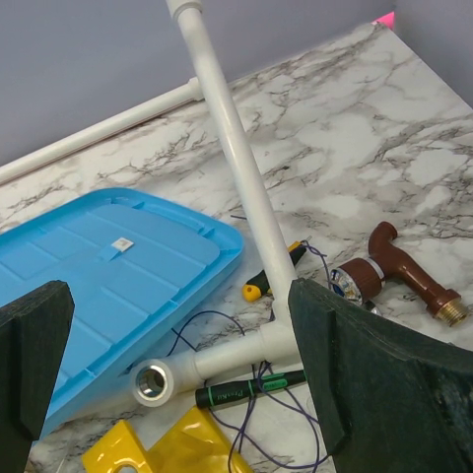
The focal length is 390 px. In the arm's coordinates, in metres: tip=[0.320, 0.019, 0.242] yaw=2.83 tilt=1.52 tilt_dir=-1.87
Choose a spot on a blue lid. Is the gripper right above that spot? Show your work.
Blue lid: pixel (139, 258)
Going straight down, the gripper lands at: (282, 414)
Gap right in the picture: about -0.116 m
Gap up in the picture: about 0.150 m
Picture right, in the arm's axes = (cos(yaw), sin(yaw)) = (cos(2.83), sin(2.83)) = (-0.952, 0.307)
Picture up, in the arm's axes = (-sin(yaw), cos(yaw)) = (-0.307, -0.952)
Move = gap right * picture right + gap up * picture up = -0.116 * (-0.952, 0.307) + 0.150 * (-0.307, -0.952) = (0.064, -0.178) m
Target = tip + move = (0.320, 0.019) + (0.064, -0.178) = (0.384, -0.159) m
Distance to move = sqrt(0.064^2 + (-0.178)^2) = 0.189 m
Lined up (within 0.02 m)? 0.189 >= 0.02, so no
